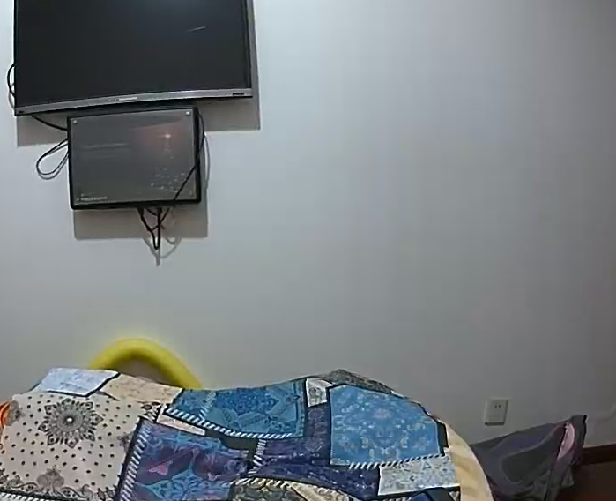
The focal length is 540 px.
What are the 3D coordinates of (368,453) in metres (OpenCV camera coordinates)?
(0.112, 0.331, 0.867)

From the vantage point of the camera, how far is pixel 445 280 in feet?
5.763

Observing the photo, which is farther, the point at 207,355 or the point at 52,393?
the point at 207,355

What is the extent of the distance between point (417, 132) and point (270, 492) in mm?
1311

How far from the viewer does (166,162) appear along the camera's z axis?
1.536 meters

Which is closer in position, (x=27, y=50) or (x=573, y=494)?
(x=27, y=50)

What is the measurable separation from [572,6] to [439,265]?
1.163 m

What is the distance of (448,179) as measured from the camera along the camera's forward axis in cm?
173.1

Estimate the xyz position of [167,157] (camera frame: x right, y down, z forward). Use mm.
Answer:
(-395, -276, 1535)

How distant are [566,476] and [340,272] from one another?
1.006 metres

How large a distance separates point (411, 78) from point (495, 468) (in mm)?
1249

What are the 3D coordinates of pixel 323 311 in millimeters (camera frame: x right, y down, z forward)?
(51, 190, 1712)

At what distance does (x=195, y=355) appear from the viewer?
167.2 centimetres

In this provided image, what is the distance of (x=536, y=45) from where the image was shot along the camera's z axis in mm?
1745

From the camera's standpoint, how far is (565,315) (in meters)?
1.832

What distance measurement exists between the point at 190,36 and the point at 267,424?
114.7cm

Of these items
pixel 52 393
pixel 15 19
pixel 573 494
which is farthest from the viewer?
pixel 573 494

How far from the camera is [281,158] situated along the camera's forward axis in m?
1.655

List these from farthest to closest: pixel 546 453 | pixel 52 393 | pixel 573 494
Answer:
pixel 573 494 → pixel 546 453 → pixel 52 393

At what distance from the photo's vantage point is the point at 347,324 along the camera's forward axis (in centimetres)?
172.7

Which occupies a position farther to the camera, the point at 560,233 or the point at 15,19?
the point at 560,233

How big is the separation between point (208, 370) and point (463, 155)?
1.088m

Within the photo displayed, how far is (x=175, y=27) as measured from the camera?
1.517 m
